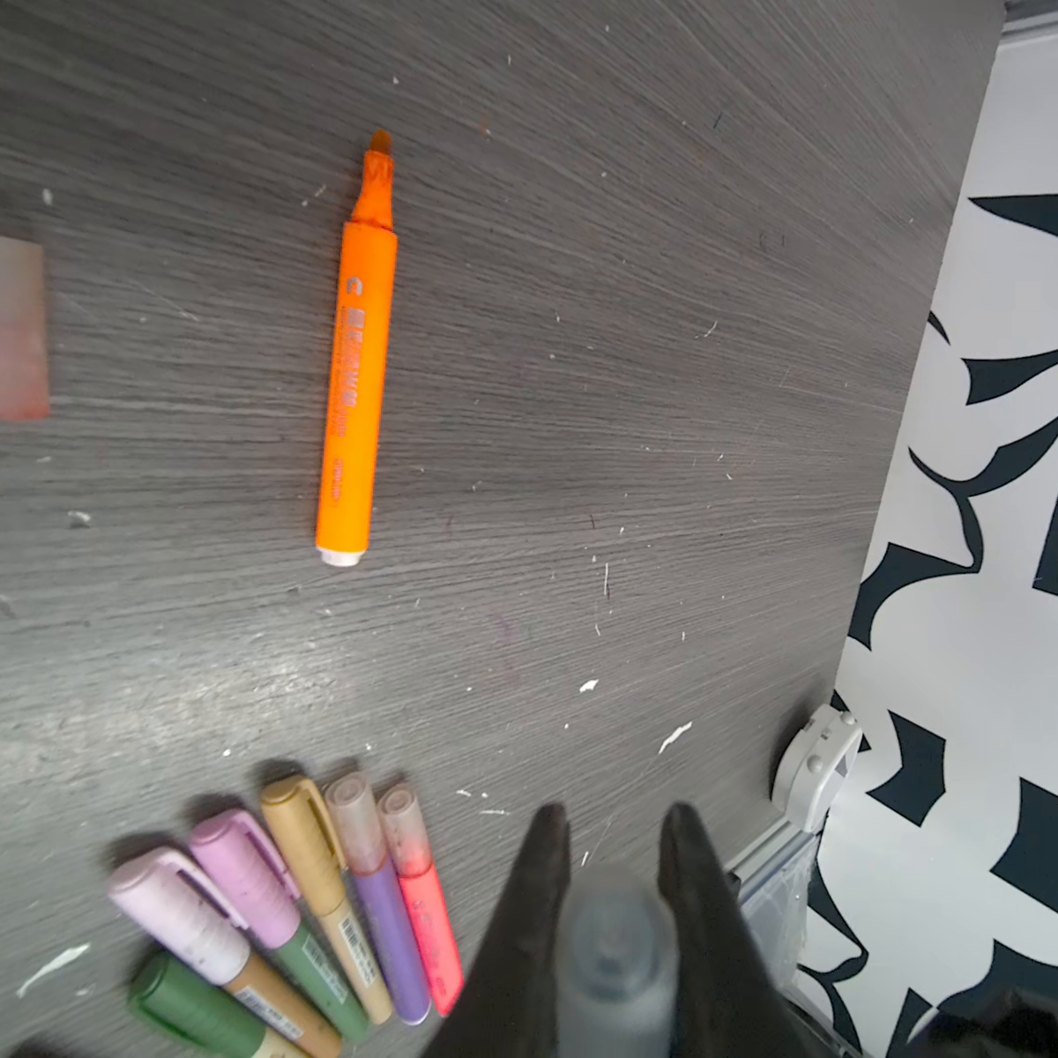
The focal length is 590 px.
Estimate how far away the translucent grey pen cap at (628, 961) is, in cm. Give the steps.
Actual size: about 1.3 cm
Opposite edges: (556, 961), (676, 961)
Apparent size = 676 - 556 = 120 px
Distance from the camera = focal length * actual size / apparent size = 590 * 1.3 / 120 = 6.4 cm
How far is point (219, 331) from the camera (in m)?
0.163
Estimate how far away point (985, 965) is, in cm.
58.7
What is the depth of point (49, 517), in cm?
14.8
